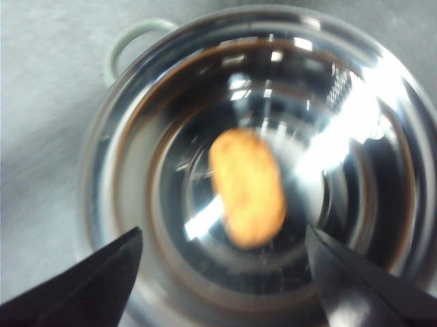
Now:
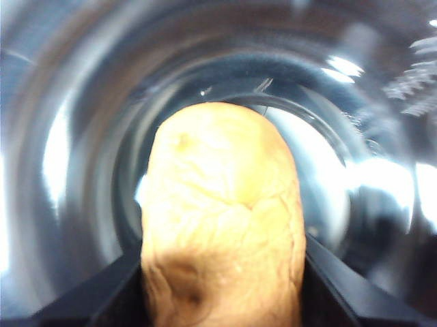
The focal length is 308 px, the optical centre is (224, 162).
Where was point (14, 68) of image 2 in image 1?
[112, 123]
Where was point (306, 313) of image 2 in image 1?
on the gripper
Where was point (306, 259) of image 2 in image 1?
on the gripper
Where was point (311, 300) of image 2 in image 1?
on the gripper
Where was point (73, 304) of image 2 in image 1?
on the gripper
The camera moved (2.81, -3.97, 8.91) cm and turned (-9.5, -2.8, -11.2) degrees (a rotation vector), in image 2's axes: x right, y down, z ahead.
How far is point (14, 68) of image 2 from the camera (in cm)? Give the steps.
Match in image 1: (112, 123)
Lens distortion: small
Corrected for the turn = (112, 123) rotated by (9.5, 2.8, 11.2) degrees = (139, 50)
Shift in x = 139 - 14 = 125 px
Pixels from centre = 139 - 224 = -85 px
Depth = (focal length × move right - pixels from centre × move ahead) / shift = (308 × 2.81 - (-85) × 8.91) / 125 = (865.48 - (-757.35)) / 125 = 1622.83 / 125 = 13.0 cm
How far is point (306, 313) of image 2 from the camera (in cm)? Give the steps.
Match in image 1: it moves with the camera, so can't triangulate
Depth by eye ≈ 9.5 cm
